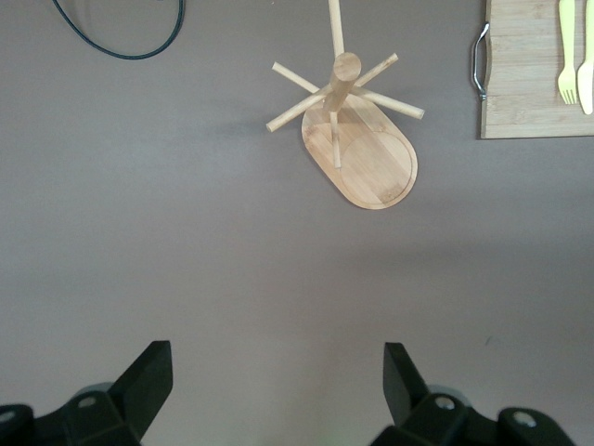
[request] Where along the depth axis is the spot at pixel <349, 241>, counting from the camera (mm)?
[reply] I'd estimate 626 millimeters.
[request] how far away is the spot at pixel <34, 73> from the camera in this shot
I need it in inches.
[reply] Its depth is about 23.3 inches.
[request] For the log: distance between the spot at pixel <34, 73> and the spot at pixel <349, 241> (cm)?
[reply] 59.6 centimeters or so.
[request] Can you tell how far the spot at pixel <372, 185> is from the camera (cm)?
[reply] It's roughly 60.1 centimeters from the lens.
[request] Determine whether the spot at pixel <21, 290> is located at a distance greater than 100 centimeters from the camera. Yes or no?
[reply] no
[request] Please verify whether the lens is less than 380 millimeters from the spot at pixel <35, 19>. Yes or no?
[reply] no
